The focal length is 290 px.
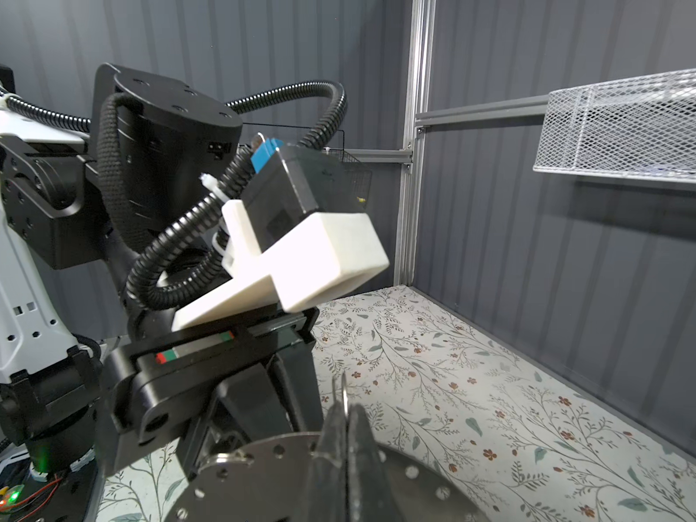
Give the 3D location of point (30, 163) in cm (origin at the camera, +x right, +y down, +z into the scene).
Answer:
(-19.3, -5.6, 17.6)

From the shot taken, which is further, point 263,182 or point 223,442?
point 223,442

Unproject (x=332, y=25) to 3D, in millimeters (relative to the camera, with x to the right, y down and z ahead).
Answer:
(-35, -522, 679)

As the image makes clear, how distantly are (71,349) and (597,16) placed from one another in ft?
2.854

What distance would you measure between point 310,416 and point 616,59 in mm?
638

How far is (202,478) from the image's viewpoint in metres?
0.093

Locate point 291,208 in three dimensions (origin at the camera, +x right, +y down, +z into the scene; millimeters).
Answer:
(-17, -15, 87)

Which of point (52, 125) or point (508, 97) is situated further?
point (508, 97)

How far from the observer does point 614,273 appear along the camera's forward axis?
1.602 ft

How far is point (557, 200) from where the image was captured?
1.796 feet

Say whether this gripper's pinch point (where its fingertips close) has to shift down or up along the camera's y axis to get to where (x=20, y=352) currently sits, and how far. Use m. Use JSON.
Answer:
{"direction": "down", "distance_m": 0.043}

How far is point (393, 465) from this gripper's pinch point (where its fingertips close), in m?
0.020

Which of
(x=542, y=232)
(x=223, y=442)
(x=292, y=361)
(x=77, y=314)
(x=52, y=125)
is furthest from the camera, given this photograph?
(x=77, y=314)

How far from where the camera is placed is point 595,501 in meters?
0.360

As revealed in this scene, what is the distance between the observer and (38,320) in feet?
1.076

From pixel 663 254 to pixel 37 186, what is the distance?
70.1cm

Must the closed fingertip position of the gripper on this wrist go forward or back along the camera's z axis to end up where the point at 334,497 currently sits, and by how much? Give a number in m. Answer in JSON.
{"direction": "back", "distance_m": 0.035}

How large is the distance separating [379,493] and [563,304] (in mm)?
649

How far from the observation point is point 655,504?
0.359 metres

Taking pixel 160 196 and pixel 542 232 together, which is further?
pixel 542 232

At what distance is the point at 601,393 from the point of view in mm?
527

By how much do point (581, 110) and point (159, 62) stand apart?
0.728m

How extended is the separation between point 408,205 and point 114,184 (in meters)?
0.822

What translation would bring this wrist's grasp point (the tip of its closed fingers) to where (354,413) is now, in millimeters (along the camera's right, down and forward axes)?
(3, -6, -9)

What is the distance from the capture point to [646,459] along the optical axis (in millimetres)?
409

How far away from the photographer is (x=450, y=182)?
0.772 m

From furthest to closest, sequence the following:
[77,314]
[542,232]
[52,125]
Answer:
[77,314], [542,232], [52,125]
